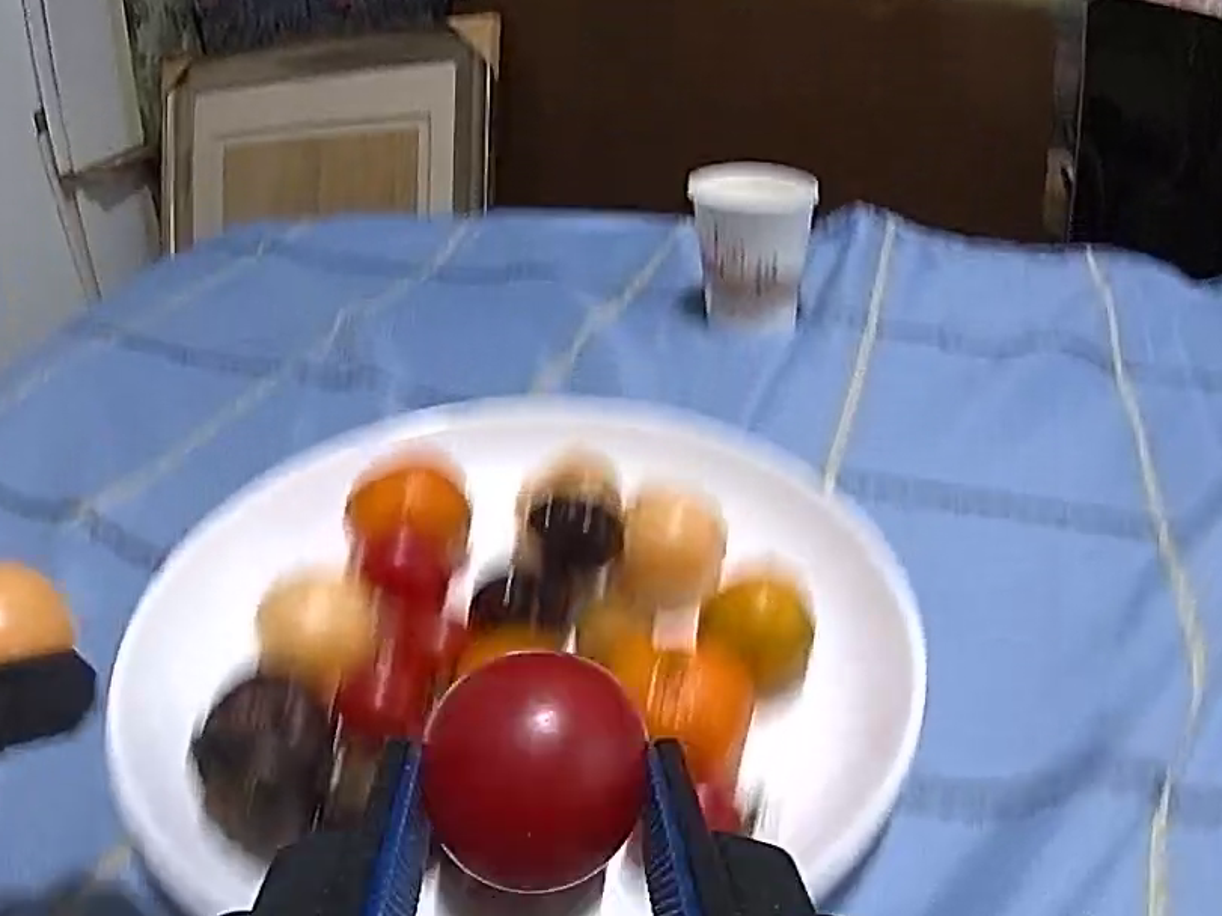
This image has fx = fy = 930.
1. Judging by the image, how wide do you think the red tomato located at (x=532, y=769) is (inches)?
1.1 in or so.
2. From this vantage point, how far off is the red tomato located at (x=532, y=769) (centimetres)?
I'd estimate 11.2 cm.
